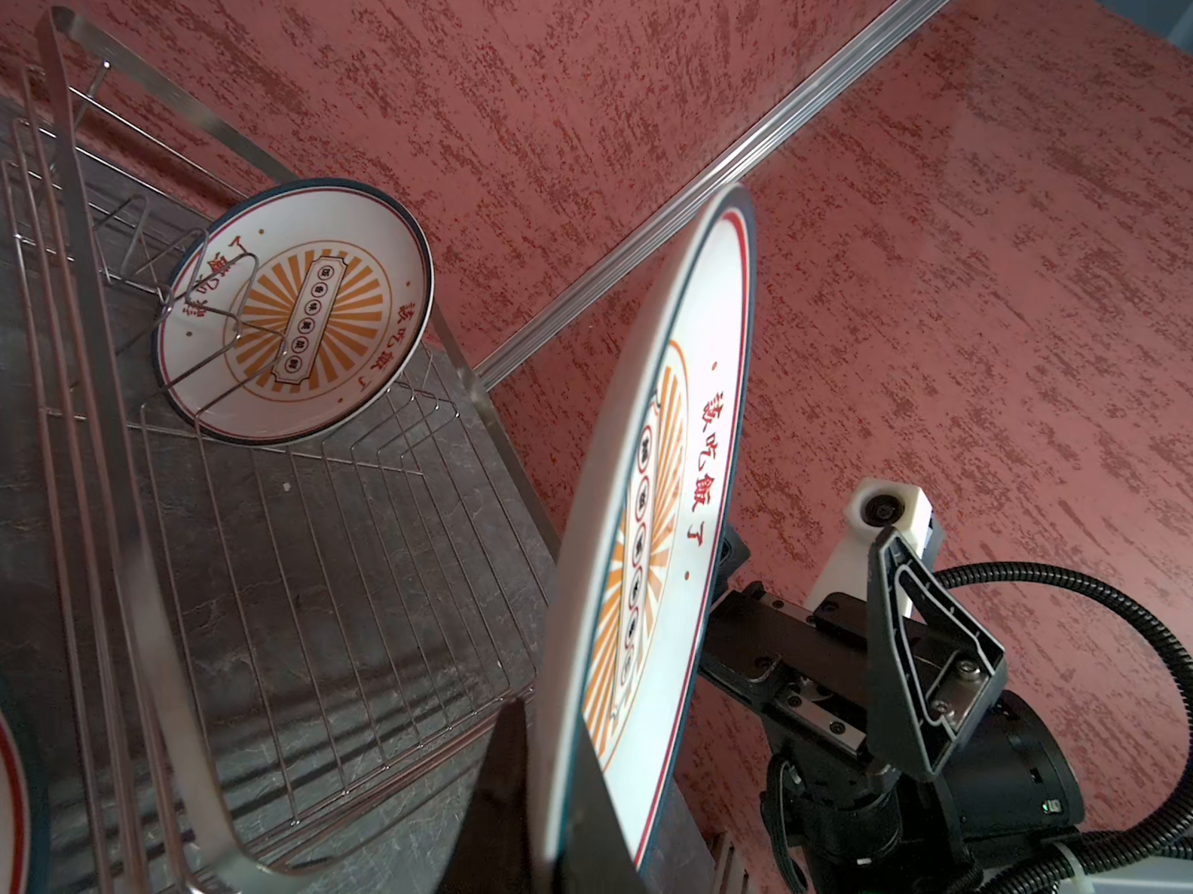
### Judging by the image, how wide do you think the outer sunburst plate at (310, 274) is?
The outer sunburst plate at (310, 274): about 6.9 inches.

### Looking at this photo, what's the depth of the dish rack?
It's 12.7 inches away.

